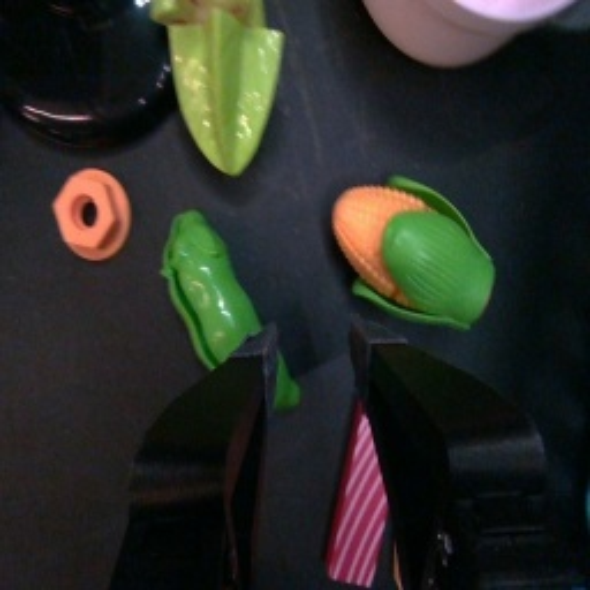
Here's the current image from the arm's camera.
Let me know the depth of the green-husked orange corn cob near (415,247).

0.146 m

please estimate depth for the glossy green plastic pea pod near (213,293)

0.155 m

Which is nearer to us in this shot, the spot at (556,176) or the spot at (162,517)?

The spot at (162,517)

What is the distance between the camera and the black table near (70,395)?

0.171 m

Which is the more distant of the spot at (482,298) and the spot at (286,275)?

The spot at (286,275)

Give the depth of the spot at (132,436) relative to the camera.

0.175 m

